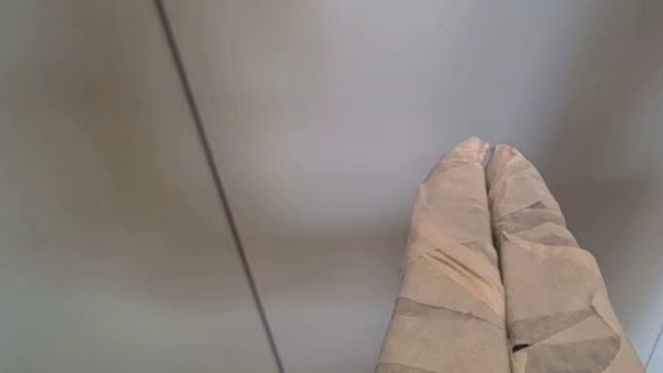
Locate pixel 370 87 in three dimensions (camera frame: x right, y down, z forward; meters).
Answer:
(0.030, -0.071, 0.459)

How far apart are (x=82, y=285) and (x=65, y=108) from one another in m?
0.19

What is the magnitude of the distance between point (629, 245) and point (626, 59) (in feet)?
0.77

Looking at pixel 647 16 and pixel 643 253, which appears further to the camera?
pixel 643 253

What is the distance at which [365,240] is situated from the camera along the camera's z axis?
1.876 feet

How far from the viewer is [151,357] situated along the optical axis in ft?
2.18

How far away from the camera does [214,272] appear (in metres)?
0.58

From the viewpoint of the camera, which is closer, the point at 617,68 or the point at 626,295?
the point at 617,68

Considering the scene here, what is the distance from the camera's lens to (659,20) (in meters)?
0.43

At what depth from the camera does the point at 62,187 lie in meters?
0.50

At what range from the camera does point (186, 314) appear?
0.62 m

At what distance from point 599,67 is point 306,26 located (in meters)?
0.22

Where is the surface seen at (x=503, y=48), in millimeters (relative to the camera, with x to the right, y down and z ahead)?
(124, -99, 442)

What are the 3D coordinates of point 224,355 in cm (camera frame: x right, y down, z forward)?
(-10.7, 17.6, 67.5)

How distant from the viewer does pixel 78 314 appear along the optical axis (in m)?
0.61

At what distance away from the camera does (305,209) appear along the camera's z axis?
1.767ft

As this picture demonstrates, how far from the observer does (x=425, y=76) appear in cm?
45.5

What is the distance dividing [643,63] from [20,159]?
0.46m

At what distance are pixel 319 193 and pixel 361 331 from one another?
20.9 centimetres
